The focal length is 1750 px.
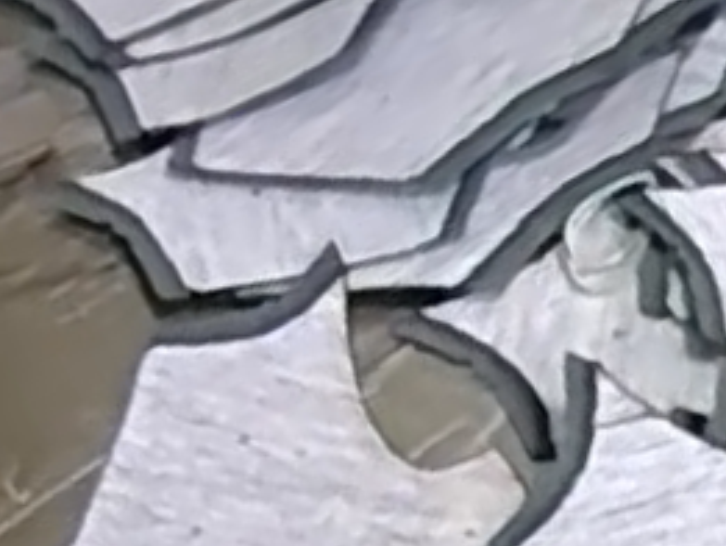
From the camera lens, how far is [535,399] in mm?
441

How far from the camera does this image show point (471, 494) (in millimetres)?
418

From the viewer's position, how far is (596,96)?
18.23 inches

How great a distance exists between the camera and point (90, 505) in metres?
0.431

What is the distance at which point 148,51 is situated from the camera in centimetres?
50.0

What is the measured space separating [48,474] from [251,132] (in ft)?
0.350

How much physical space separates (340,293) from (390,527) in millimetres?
66

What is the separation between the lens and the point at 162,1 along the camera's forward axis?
503mm

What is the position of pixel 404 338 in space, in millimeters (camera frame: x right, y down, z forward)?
(11, 17, 453)

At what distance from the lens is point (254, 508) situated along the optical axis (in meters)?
0.429

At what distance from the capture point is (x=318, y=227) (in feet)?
1.510

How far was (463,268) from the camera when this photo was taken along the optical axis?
0.454 m

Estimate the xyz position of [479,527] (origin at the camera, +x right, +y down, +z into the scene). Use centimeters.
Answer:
(2.7, 6.0, 41.1)

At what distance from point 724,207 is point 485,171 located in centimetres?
6.4

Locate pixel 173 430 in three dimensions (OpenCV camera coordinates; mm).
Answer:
(-46, 39, 442)
